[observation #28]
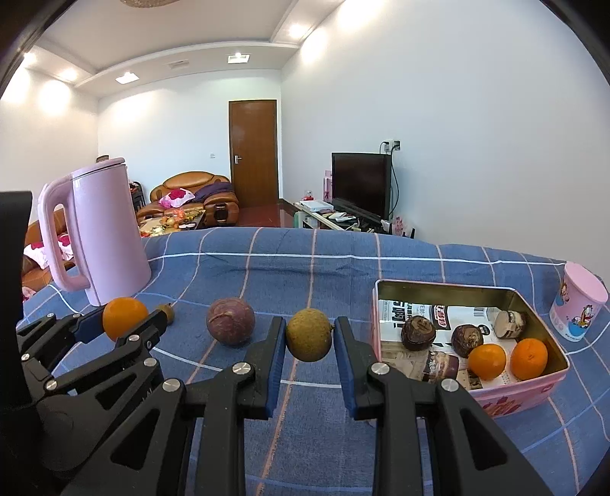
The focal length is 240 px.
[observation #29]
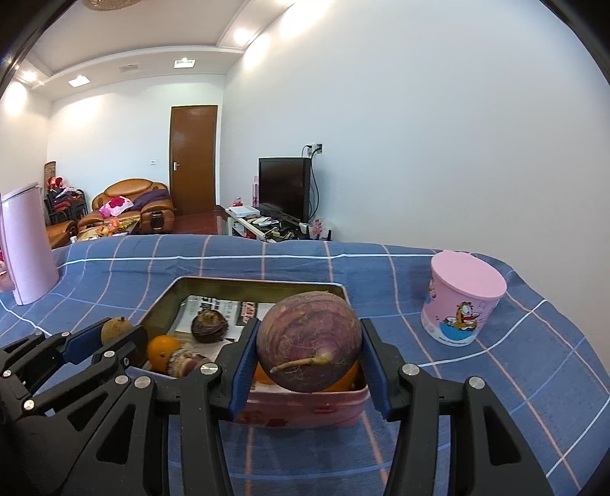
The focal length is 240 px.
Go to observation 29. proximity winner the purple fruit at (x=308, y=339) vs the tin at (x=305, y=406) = purple fruit
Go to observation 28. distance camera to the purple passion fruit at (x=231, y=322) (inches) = 8.0
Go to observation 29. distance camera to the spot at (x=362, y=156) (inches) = 48.1
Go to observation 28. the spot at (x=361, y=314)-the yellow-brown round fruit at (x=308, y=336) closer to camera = yellow-brown round fruit at (x=308, y=336)
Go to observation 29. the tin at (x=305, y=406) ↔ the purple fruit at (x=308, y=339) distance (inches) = 3.2
